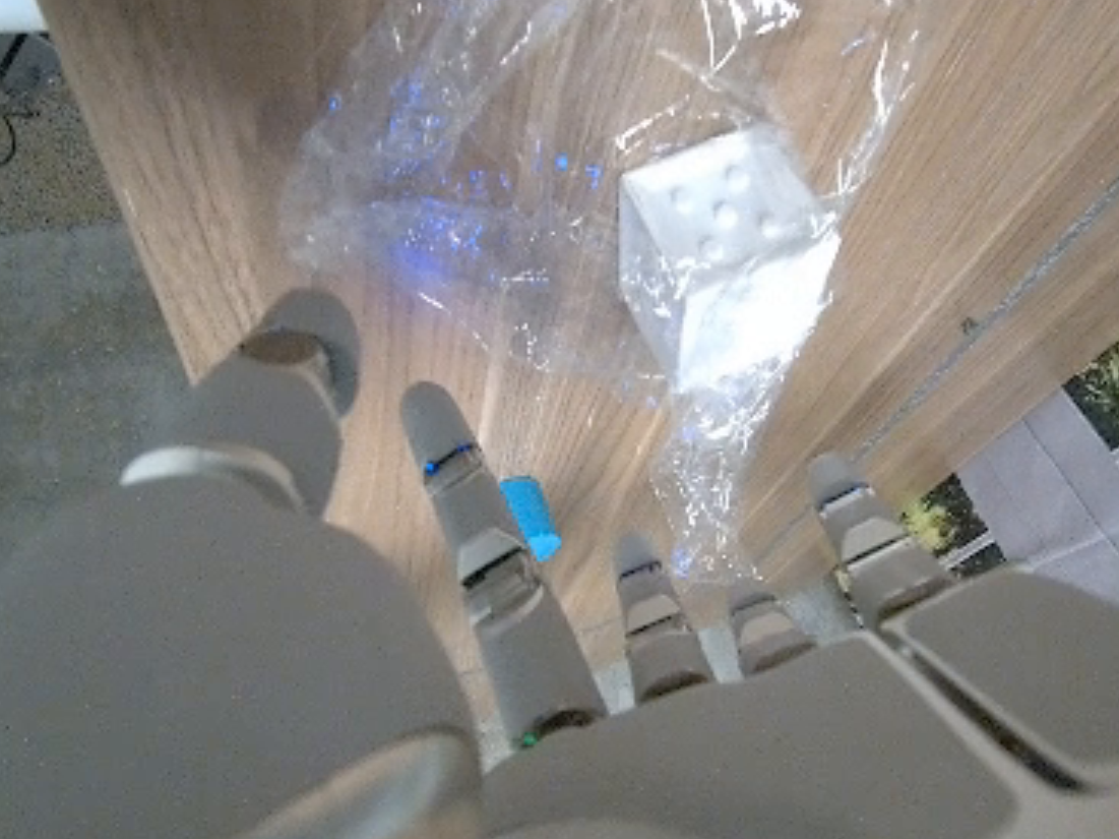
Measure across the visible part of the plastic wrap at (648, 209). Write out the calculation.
Actual span ≈ 15.0 cm
Edges: (330, 97), (825, 272)
Apparent span = sqrt((825 - 330)^2 + (272 - 97)^2) = 525 px
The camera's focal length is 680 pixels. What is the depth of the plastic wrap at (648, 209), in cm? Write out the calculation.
Distance = focal length * actual span / apparent span = 680 * 15.0 / 525 = 19.4 cm
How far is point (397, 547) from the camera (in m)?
0.39
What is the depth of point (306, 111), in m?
0.17
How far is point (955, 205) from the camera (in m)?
0.33
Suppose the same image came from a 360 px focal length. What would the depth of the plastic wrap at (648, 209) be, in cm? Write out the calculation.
Distance = focal length * actual span / apparent span = 360 * 15.0 / 525 = 10.3 cm
